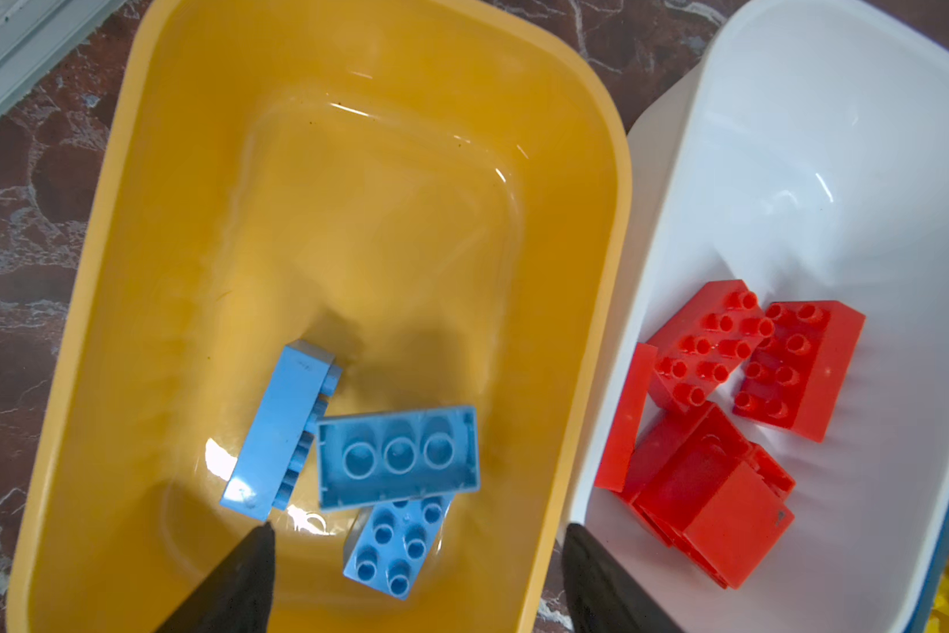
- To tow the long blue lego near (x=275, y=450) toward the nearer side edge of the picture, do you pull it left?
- yes
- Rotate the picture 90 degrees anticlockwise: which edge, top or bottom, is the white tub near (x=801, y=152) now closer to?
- top
